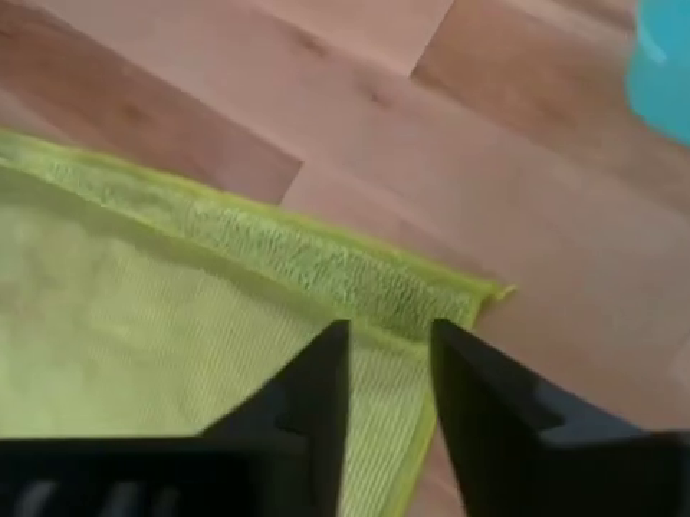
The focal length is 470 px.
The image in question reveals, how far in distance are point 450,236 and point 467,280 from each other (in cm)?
1.6

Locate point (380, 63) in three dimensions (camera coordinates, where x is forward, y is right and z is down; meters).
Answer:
(0.170, 0.013, -0.071)

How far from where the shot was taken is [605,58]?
0.484 ft

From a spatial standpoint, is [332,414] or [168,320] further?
[168,320]

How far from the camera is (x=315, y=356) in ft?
0.274

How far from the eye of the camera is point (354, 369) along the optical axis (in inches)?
6.50

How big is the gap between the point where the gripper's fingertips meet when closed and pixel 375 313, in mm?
55

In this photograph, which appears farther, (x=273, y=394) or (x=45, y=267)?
(x=45, y=267)

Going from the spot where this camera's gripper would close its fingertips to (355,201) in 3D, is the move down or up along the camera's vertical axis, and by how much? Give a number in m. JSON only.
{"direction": "up", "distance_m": 0.040}

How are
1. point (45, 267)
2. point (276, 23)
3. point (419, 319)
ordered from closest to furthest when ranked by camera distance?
point (419, 319) < point (276, 23) < point (45, 267)

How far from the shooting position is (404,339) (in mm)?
161

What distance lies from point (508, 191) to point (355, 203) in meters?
0.052

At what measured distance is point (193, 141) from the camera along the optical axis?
0.626 feet

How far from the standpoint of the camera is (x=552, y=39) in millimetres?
153

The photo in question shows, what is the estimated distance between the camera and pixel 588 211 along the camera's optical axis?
0.481 feet

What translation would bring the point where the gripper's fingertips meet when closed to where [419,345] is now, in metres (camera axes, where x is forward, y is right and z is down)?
(0.050, 0.014, 0.011)

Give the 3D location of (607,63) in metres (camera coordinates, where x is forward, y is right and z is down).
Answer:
(0.147, 0.084, -0.062)

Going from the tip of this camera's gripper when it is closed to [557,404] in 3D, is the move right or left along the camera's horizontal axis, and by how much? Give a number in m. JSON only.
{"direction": "right", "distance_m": 0.018}

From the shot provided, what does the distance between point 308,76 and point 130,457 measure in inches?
6.52

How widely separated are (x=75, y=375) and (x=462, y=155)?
0.183 meters

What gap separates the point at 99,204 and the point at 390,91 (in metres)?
0.133

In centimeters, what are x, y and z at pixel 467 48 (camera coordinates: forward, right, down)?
(16.1, 4.3, -7.3)

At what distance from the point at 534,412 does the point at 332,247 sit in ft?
0.376

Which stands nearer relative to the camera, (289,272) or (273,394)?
(273,394)

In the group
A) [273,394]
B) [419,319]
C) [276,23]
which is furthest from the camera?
[276,23]

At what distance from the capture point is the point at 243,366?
7.01 inches

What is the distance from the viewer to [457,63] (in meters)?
0.161
